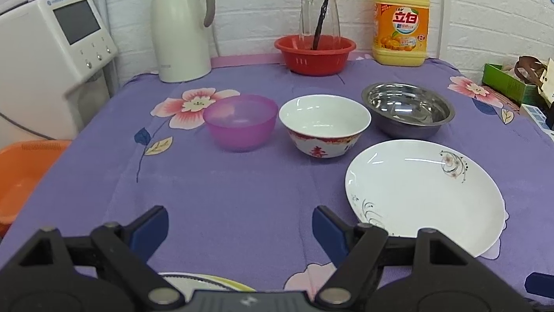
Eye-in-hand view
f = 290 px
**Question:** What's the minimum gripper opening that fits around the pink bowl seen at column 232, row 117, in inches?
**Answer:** Approximately 3.7 in.

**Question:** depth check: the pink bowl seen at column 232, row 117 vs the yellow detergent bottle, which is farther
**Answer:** The yellow detergent bottle, by depth.

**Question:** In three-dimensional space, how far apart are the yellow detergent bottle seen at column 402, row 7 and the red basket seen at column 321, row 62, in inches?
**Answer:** That's roughly 10.1 in.

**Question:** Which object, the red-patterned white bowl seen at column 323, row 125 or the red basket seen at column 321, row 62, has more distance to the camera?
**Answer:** That's the red basket.

